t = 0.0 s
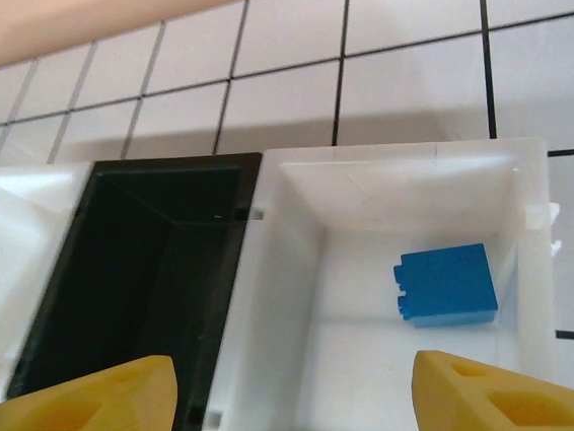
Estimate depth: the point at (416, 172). Depth: 7.0 in.
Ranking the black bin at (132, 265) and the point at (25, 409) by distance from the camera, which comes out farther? The black bin at (132, 265) is deeper.
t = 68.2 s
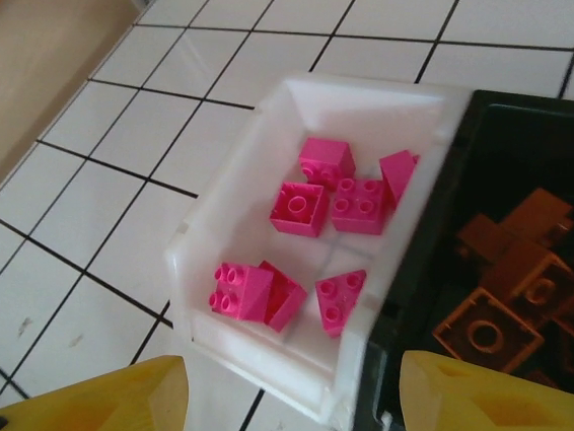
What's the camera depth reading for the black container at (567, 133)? I'd estimate 7.5 in.
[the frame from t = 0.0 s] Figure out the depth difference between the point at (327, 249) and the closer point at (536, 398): The gap is 7.2 in.
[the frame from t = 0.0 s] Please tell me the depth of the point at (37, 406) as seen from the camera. It's roughly 2.6 in from the lens.
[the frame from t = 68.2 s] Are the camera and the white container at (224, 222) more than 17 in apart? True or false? false
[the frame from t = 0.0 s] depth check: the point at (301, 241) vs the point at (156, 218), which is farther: The point at (156, 218).
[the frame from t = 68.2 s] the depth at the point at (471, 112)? Somewhere near 7.9 in.
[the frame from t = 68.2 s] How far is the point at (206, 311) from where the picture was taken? 9.4 in from the camera.
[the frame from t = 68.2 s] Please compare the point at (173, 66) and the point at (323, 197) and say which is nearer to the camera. The point at (323, 197) is nearer the lens.
